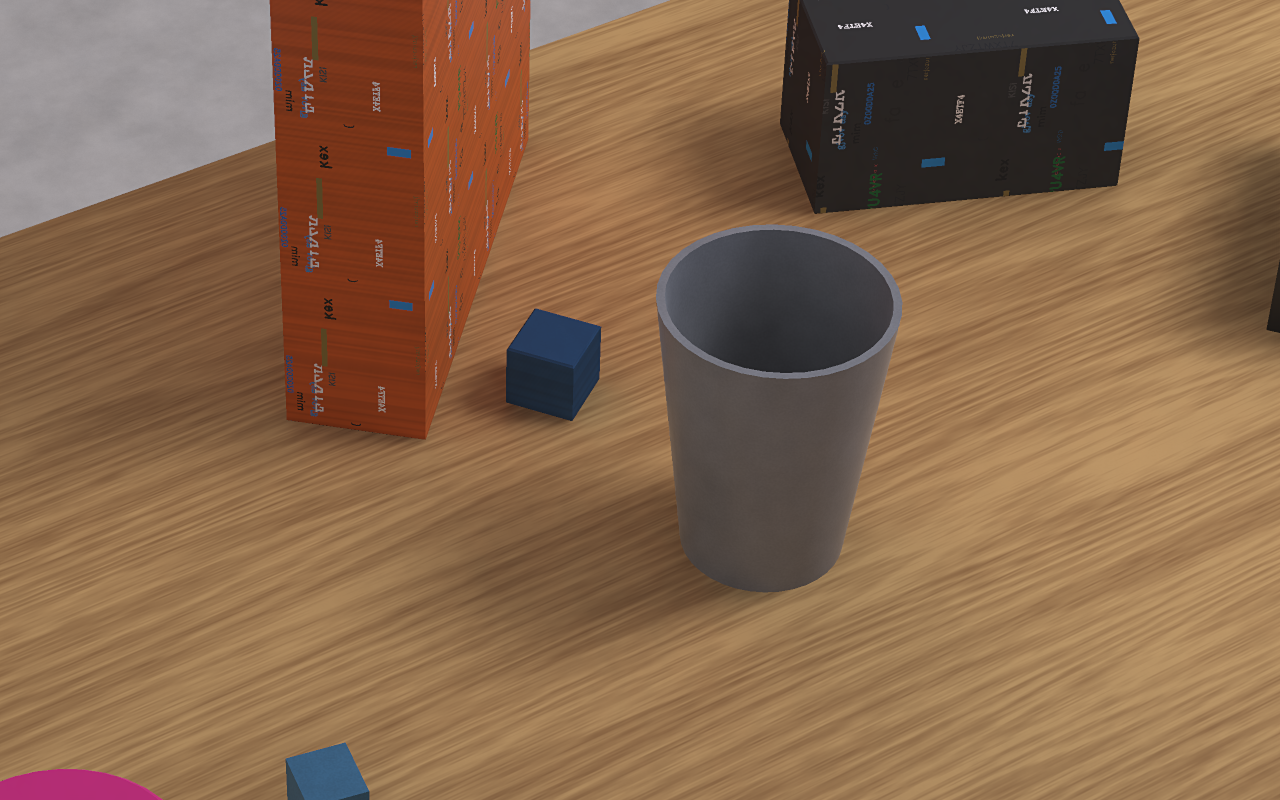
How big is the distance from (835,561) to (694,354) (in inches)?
4.78

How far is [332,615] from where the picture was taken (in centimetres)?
122.6

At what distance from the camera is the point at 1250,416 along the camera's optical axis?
1.325 m

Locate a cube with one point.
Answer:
(553,364)

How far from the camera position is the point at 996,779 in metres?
1.177

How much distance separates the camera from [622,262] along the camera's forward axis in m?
1.384

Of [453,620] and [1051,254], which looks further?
[1051,254]

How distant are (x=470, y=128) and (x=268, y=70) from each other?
1.766 meters

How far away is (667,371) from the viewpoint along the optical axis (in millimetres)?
1199

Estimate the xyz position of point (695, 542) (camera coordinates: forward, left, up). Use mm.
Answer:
(1241, -20, -50)

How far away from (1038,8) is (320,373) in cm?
33.0

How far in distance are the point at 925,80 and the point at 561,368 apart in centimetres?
19.9

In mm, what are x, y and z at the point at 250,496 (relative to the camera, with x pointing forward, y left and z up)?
(1272, 141, -35)

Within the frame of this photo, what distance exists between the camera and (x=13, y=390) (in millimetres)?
1312

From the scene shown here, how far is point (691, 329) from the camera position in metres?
1.230

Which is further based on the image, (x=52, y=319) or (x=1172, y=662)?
(x=52, y=319)

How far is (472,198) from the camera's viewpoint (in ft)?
4.351
